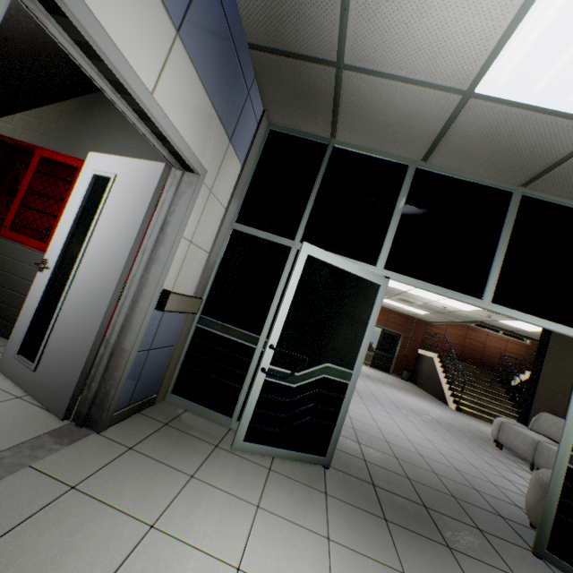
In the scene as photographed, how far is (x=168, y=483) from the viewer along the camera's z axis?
1875 millimetres

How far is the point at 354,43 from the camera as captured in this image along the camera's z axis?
6.78 feet

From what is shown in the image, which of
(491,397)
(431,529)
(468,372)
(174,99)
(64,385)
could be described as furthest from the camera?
(468,372)

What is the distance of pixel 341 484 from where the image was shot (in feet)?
8.50

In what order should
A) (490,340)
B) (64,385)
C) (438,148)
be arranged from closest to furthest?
1. (64,385)
2. (438,148)
3. (490,340)

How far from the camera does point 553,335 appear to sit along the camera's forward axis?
698 cm

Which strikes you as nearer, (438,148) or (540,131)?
(540,131)

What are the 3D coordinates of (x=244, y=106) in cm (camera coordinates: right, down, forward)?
(-39, -170, 269)

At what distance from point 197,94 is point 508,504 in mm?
5387

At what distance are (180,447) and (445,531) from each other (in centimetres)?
234

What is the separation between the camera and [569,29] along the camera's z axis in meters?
1.58

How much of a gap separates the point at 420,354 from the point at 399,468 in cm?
1293

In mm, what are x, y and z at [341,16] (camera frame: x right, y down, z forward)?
(372, -1822, 1934)

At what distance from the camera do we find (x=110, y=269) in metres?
2.23

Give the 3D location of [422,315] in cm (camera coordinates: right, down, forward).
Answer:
(656, 141, 1385)

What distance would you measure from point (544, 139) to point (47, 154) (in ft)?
15.4

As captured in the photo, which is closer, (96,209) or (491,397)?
(96,209)

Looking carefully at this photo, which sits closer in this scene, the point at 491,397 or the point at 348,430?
the point at 348,430

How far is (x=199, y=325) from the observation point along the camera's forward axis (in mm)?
3121

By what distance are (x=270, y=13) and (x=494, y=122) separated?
191cm

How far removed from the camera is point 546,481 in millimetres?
2830

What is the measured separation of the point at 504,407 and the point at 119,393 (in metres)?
13.2

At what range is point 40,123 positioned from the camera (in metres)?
3.48
